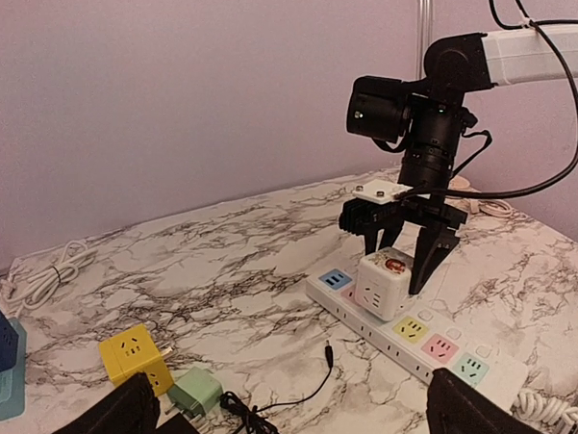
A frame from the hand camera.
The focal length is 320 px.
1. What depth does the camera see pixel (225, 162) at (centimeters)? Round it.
roughly 70cm
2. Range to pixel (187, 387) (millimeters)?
roughly 282mm
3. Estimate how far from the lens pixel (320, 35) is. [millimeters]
roughly 677mm
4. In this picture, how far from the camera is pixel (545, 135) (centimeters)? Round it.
roughly 58cm
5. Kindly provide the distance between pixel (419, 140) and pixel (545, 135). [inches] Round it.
roughly 21in
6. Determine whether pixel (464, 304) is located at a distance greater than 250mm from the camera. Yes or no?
yes
